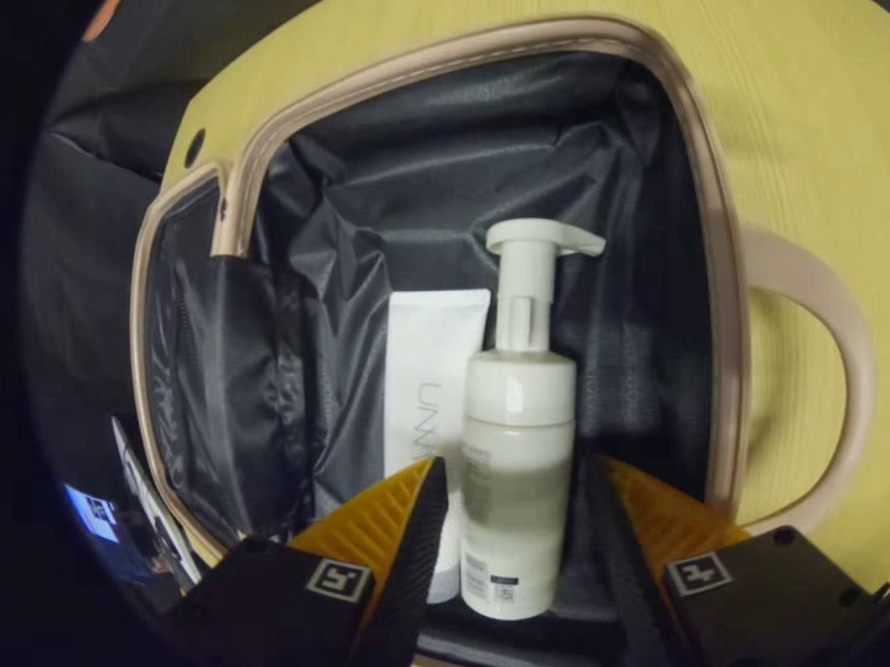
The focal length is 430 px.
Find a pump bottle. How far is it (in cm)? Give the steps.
Location: (515, 465)
Endpoints: (463, 412), (574, 426)
Apparent span = √((574 − 463)² + (426 − 412)²) = 112 px
Real span ≈ 3.7 cm
Depth = focal length × real span ÷ apparent span = 430 × 3.7 ÷ 112 = 14.2 cm
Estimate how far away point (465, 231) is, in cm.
19.2
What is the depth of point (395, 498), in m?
0.109
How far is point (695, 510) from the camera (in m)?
0.095
